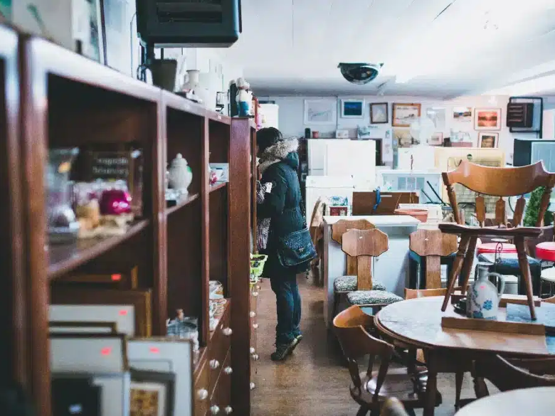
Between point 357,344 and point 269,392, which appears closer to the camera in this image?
point 357,344

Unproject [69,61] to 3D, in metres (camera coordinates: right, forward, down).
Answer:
(-0.34, 0.91, -0.24)

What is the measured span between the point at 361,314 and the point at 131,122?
6.57 feet

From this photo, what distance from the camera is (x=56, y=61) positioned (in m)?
0.85

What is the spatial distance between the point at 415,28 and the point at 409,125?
20.9 feet

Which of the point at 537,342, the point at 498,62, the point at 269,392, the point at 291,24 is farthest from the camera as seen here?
the point at 498,62

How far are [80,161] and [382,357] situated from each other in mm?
1847

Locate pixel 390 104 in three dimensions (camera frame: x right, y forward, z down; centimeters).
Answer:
(230, 1135, -212)

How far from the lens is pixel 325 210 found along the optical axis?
7.62 meters

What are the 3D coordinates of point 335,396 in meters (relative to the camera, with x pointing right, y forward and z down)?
(0.39, 3.72, 1.26)

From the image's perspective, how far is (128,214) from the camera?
136cm

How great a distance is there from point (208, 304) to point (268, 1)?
287 centimetres

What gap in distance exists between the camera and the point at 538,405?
5.03 ft

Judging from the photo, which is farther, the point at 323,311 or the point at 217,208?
the point at 323,311

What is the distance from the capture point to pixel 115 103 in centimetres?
147

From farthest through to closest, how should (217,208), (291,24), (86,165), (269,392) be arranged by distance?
(291,24)
(269,392)
(217,208)
(86,165)

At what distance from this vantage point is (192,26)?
94.1 inches

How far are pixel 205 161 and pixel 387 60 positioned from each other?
5.29m

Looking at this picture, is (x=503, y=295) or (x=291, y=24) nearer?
(x=503, y=295)

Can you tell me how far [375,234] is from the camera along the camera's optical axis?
4643 mm

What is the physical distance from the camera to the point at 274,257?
14.0 ft

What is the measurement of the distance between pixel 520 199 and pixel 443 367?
976mm

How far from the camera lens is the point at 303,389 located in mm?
3823
